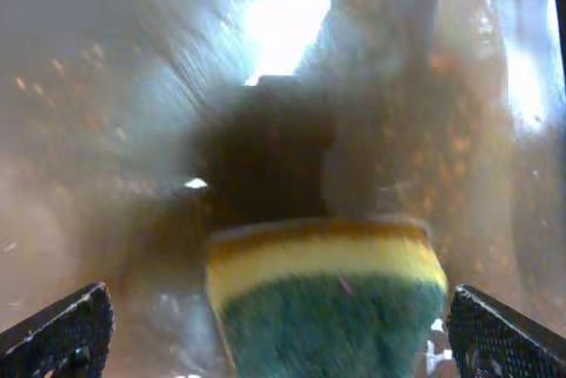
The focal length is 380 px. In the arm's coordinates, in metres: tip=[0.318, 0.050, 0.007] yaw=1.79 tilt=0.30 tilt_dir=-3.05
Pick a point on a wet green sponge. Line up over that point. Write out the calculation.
Wet green sponge: at (327, 287)
Spot straight below the gripper: (278, 304)
Offset right in the picture ≈ 0.011 m
Offset up in the picture ≈ 0.008 m
Picture right, in the arm's axes = (cos(yaw), sin(yaw)) = (cos(1.79), sin(1.79)) = (-0.217, 0.976)
Picture up, in the arm's axes = (-sin(yaw), cos(yaw)) = (-0.976, -0.217)
Move = offset right · picture right + offset up · picture up = 0.011 · (-0.217, 0.976) + 0.008 · (-0.976, -0.217) = (-0.010, 0.009) m
New position = tip + move = (0.318, 0.050) + (-0.010, 0.009) = (0.308, 0.059) m
Distance to move = √((-0.010)² + 0.009²) = 0.013 m
Lined up already (within 0.02 m)? 0.013 < 0.02, so yes
